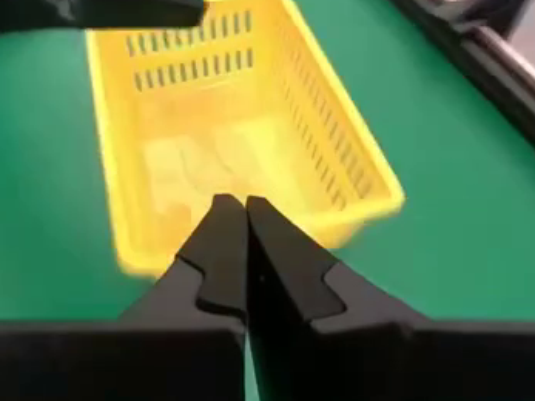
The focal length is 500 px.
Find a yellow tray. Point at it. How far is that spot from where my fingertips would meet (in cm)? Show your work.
Where the fingertips would meet: pixel (245, 219), depth ≈ 10.9 cm
Yellow tray: pixel (227, 114), depth ≈ 30.1 cm
Forward = object depth - fingertip depth = 30.1 - 10.9 = 19.2 cm
Right of the fingertips ≈ 0.8 cm
Down from the fingertips ≈ -3.0 cm
Total distance = √(forward² + right² + down²) = √(19.2² + 0.8² + (-3.0)²) = 19.4 cm
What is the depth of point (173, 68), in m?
0.301
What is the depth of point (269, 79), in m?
0.308
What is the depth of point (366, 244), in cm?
24.7
